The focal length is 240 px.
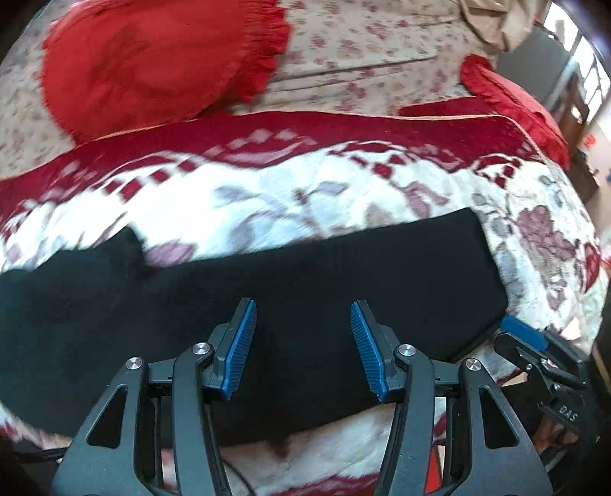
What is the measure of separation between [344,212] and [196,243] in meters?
0.125

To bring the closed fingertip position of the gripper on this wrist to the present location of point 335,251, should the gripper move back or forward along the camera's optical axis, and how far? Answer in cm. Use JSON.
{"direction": "forward", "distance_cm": 3.1}

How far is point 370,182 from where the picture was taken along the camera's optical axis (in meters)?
0.232

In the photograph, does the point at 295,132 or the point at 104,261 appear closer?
the point at 104,261

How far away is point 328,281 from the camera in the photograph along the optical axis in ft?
0.497

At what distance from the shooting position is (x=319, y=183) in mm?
214

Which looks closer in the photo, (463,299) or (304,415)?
(304,415)

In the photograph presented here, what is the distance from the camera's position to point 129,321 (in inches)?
4.12

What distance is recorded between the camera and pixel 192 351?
0.239ft

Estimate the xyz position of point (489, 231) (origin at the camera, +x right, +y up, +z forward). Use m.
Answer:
(0.239, 0.023, 0.230)

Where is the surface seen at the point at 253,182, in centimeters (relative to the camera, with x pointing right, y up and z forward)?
(-4.5, 6.2, 20.9)

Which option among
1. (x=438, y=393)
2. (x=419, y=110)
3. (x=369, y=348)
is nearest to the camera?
(x=438, y=393)

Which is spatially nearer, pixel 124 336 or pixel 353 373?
pixel 124 336

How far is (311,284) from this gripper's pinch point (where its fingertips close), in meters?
0.022

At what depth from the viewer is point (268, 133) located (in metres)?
0.253

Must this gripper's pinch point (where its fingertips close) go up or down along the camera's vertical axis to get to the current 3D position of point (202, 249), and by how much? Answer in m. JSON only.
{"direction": "up", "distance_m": 0.035}

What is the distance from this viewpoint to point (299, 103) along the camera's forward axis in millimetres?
377

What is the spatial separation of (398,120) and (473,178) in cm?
16.1

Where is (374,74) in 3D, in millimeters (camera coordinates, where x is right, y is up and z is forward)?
(146, 356, 362)

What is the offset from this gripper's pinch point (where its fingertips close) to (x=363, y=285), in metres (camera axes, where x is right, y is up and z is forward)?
(0.041, 0.010, 0.023)

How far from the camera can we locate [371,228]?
18.0 centimetres

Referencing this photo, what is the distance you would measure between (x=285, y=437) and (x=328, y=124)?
344mm

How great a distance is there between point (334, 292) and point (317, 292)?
0.011 m

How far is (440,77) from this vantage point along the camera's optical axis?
0.388 metres

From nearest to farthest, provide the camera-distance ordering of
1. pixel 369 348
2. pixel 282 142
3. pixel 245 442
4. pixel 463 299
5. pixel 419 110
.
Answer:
1. pixel 369 348
2. pixel 245 442
3. pixel 463 299
4. pixel 282 142
5. pixel 419 110

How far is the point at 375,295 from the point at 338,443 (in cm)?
11.4

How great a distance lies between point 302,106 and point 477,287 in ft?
1.322
